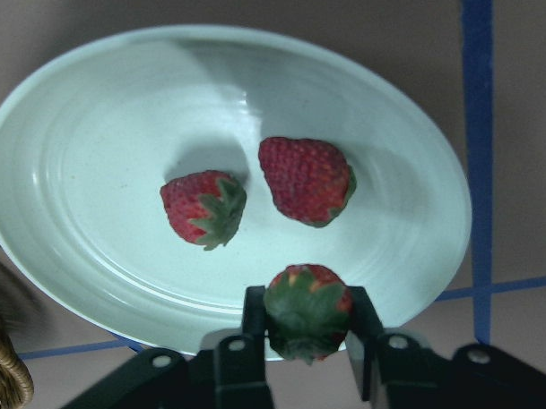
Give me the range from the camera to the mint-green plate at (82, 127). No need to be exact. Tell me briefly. Approximately 152 millimeters.
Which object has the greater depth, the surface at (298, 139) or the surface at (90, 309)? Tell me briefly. My answer is the surface at (90, 309).
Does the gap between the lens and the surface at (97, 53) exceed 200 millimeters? nope
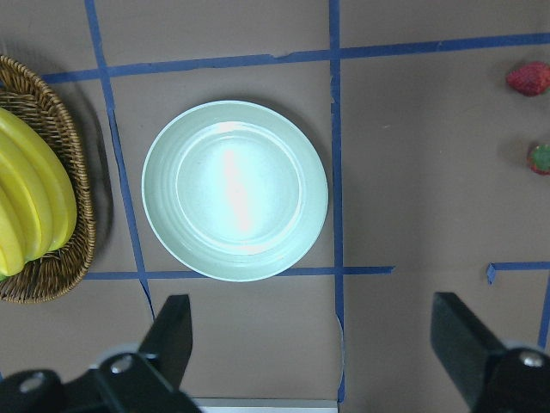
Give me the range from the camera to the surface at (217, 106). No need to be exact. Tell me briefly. Approximately 394 millimeters.
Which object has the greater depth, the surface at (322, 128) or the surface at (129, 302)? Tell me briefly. My answer is the surface at (129, 302).
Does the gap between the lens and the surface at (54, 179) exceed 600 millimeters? nope
